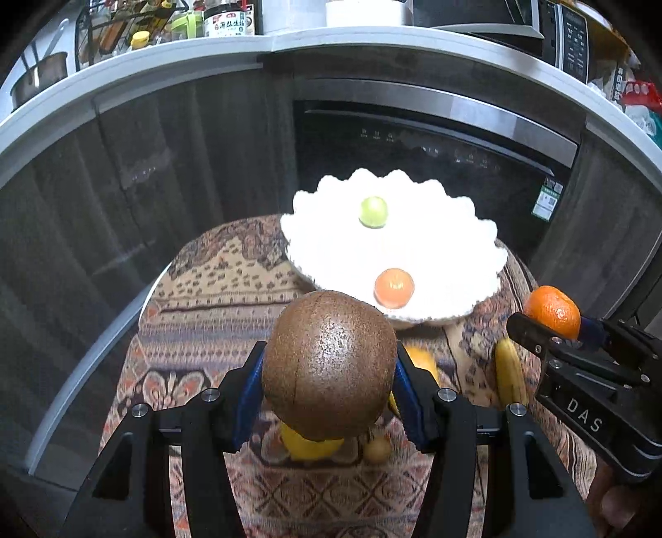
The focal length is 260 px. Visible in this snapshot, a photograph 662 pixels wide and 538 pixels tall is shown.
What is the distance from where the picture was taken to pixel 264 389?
9.1 cm

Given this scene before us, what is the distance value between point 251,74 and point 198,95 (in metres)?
0.143

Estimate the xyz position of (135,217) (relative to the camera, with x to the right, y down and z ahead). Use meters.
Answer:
(-0.310, -0.104, 0.317)

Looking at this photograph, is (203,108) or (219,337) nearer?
(219,337)

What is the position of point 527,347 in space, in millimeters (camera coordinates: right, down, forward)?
(120, 40, 115)

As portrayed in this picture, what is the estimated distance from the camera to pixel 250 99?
1.366ft

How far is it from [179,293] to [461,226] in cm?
41.5

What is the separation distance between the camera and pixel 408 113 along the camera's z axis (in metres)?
0.384

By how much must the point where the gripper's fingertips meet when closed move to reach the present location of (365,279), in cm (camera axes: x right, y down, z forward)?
(4.7, -3.7, 18.4)

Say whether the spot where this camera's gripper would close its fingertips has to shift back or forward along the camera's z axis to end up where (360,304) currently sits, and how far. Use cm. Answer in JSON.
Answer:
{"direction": "back", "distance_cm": 2.9}

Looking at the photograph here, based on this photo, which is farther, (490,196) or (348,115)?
(348,115)

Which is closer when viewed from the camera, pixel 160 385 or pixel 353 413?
pixel 353 413

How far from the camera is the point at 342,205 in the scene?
380 mm

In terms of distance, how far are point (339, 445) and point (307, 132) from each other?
581mm

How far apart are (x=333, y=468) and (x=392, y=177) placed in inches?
15.90

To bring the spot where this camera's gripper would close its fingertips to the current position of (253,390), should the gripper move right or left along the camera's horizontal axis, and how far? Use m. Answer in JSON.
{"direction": "left", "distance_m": 0.027}

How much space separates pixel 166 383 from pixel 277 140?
0.556 meters

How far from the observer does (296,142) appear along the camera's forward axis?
53.9 centimetres

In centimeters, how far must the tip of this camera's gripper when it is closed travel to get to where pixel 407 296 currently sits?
16.4

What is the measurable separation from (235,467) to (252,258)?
0.271m

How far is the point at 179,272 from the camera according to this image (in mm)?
330

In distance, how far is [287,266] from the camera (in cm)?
34.1

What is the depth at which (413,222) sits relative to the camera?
38.1 centimetres

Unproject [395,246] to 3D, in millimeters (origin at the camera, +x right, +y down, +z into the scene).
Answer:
(99, -51, 362)

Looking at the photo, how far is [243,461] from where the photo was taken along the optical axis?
0.568 feet

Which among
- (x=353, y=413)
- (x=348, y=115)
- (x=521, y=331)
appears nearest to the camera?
(x=353, y=413)

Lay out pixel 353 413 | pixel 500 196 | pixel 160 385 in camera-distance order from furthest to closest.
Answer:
1. pixel 500 196
2. pixel 160 385
3. pixel 353 413
